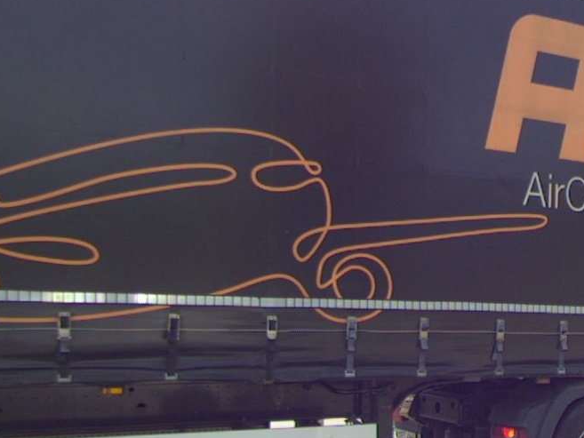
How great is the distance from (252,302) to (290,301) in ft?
0.77

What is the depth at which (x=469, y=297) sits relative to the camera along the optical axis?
5.87m

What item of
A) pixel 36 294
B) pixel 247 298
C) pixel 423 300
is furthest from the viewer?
pixel 423 300

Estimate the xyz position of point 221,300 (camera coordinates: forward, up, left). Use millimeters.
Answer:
(5330, -469, 399)

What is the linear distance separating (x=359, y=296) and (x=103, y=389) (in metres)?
1.60

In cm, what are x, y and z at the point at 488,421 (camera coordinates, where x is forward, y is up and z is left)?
(631, -144, -145)

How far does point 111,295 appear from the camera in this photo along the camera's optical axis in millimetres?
5121

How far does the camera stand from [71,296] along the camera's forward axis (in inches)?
198

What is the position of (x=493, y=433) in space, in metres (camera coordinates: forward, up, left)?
(6.28, -1.52, -1.49)

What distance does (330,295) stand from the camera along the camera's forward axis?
554 centimetres

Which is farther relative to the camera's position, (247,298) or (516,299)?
(516,299)

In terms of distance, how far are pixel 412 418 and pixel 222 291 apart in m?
3.06

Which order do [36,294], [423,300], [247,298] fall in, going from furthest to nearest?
[423,300], [247,298], [36,294]

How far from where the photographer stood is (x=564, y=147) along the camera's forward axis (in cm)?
623

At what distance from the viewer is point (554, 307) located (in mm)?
6078

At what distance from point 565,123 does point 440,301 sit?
5.23ft

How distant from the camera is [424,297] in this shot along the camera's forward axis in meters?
5.76

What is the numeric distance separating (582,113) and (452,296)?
1.69 m

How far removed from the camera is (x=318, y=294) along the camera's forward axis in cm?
551

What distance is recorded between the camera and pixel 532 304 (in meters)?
6.05

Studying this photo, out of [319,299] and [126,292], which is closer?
[126,292]

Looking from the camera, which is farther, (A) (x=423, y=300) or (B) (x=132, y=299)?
(A) (x=423, y=300)

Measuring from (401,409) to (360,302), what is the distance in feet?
7.48
